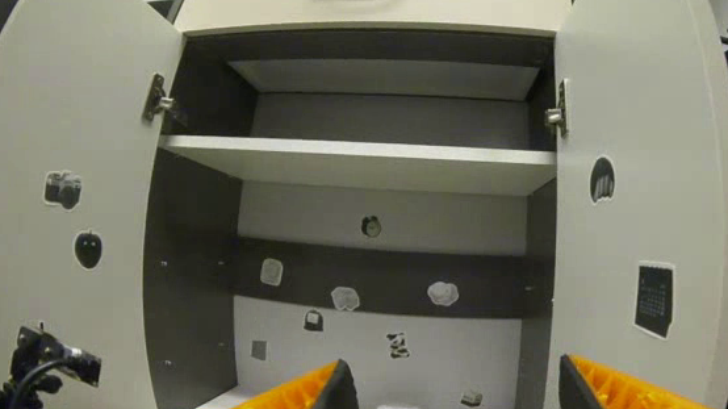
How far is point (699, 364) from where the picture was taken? 11 cm
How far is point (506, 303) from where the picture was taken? 61 cm
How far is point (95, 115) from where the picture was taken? 35 cm
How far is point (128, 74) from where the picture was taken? 39 cm
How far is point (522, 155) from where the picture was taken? 37 cm
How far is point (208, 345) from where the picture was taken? 60 cm
